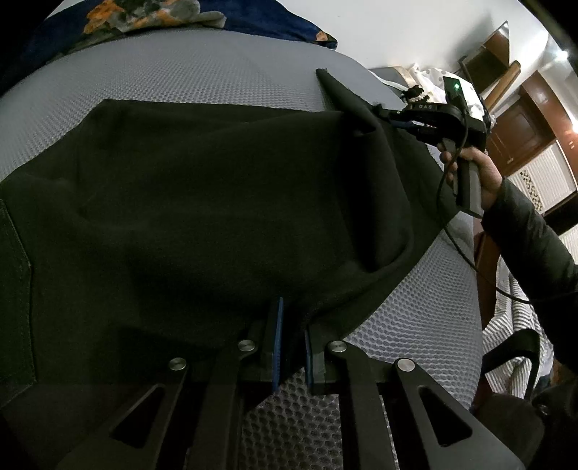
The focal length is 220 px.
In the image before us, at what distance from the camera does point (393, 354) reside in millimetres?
138

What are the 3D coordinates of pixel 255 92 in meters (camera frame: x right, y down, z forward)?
(-0.037, -0.168, 0.206)

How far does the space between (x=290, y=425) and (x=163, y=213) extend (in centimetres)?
14.1

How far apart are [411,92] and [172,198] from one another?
0.960 meters

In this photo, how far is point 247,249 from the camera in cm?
12.9

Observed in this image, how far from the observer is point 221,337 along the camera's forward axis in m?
0.108

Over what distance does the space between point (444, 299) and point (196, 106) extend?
304 mm

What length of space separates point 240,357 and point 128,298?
0.074 metres

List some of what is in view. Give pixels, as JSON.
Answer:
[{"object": "grey mesh bed", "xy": [202, 72]}]

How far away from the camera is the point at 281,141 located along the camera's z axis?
16.0cm

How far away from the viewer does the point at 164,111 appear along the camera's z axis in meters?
0.137

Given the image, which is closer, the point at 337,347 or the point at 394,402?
the point at 394,402

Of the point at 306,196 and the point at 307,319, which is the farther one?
the point at 306,196

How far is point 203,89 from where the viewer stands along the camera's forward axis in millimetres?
176

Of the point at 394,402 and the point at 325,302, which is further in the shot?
the point at 325,302

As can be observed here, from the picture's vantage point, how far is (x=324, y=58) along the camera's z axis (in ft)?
1.294

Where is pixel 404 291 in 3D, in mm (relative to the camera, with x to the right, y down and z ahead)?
(99, 42, 171)

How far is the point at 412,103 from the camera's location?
243mm
